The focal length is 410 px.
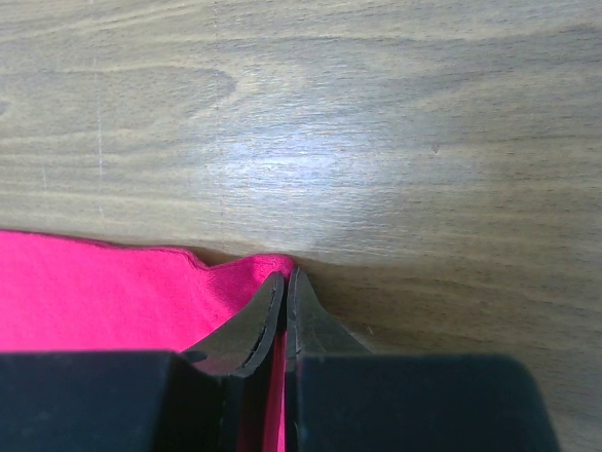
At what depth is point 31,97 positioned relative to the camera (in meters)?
0.206

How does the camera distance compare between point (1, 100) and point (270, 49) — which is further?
point (1, 100)

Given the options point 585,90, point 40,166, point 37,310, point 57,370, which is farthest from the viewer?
point 37,310

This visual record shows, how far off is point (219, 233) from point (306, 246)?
3.9 centimetres

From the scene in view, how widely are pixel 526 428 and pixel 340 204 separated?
11.1cm

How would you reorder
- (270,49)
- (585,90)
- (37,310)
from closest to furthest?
1. (585,90)
2. (270,49)
3. (37,310)

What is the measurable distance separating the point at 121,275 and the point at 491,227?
0.535 feet

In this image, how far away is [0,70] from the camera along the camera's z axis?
0.213 meters

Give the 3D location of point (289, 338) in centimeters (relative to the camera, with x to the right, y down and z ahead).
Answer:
(-0.3, 2.4, 8.8)

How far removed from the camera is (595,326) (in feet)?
0.361

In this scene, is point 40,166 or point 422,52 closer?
point 422,52

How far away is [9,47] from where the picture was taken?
20.6 centimetres

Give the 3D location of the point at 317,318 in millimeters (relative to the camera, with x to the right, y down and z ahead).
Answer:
(4, 22, 97)

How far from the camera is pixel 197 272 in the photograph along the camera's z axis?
16.8 centimetres

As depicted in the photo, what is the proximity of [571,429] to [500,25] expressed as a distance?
117mm

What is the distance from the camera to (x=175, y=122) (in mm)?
165

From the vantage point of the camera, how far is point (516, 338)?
12.0 centimetres

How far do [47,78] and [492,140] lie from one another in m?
0.202

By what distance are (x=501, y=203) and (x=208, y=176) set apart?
106 mm

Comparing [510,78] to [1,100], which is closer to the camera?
[510,78]

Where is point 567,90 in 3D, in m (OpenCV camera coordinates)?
(0.069, -0.035, 0.103)

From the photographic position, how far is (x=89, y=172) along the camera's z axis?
0.640 feet

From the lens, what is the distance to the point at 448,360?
0.033 meters
